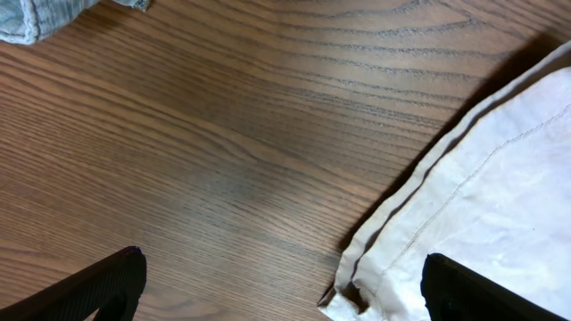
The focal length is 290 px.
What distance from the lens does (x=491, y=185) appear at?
212mm

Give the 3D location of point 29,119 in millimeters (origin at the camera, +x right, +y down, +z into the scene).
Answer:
(-185, -30, 206)

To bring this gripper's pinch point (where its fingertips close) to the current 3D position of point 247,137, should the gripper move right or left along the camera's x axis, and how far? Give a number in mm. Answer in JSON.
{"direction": "left", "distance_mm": 27}

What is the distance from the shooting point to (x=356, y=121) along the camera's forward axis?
199mm

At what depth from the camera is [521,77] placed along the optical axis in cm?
18.6

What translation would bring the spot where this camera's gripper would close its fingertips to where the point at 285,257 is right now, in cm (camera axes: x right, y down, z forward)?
(0.0, 4.5, 14.4)

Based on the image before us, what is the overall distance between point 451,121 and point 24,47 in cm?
29.0

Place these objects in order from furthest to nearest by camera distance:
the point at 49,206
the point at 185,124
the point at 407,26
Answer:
the point at 49,206 → the point at 185,124 → the point at 407,26

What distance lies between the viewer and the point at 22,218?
23.4 cm

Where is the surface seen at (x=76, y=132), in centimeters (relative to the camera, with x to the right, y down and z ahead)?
(-15.3, -2.1, 20.8)

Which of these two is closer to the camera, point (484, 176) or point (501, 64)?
point (501, 64)

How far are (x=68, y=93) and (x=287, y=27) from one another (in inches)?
6.20

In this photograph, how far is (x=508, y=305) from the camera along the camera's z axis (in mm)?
61

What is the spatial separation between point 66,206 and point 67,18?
6.78 inches

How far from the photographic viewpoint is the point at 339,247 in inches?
9.22

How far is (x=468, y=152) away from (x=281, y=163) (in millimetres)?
133

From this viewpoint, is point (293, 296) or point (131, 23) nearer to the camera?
point (131, 23)

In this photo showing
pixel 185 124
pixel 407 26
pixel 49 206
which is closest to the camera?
pixel 407 26

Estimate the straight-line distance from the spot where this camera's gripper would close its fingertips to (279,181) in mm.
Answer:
123

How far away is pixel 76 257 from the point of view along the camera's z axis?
24.5cm

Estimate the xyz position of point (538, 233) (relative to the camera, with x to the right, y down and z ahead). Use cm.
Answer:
(19.6, 5.6, 22.4)

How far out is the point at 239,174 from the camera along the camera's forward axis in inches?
8.48

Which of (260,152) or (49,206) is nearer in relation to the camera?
(260,152)

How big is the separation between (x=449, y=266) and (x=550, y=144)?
0.610 feet

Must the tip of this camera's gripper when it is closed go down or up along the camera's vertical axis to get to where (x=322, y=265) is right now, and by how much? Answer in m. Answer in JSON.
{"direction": "down", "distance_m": 0.053}

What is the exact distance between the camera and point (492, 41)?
7.08 inches

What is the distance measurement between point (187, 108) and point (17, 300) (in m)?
0.25
